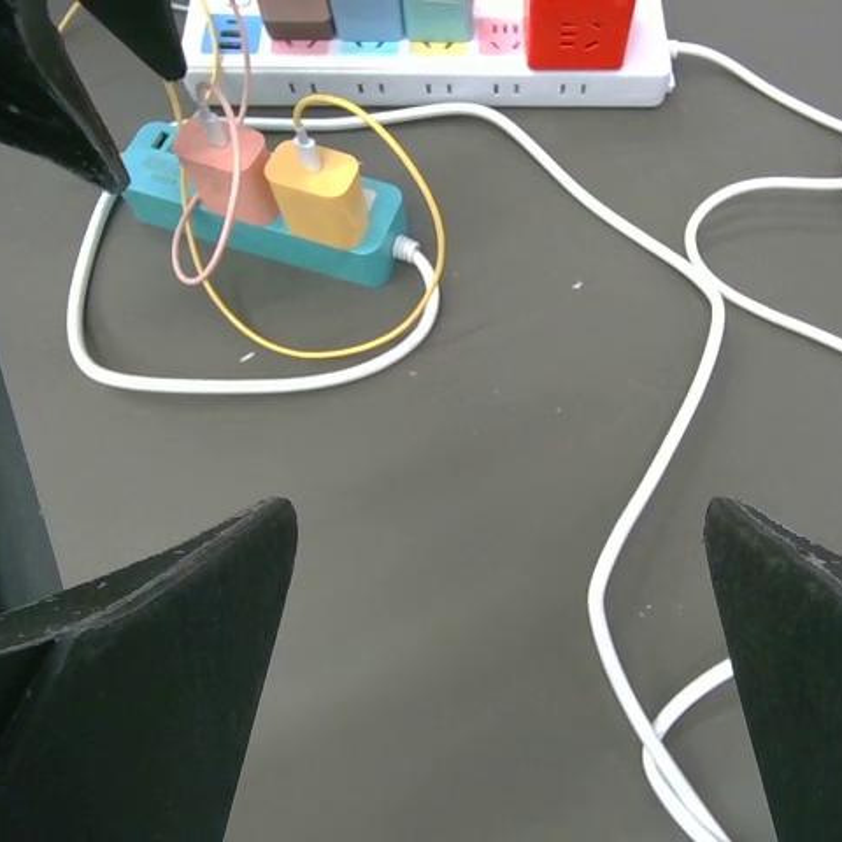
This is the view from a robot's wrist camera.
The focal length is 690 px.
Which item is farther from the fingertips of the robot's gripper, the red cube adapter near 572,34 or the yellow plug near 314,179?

The red cube adapter.

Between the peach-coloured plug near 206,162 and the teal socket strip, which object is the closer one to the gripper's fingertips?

The peach-coloured plug.

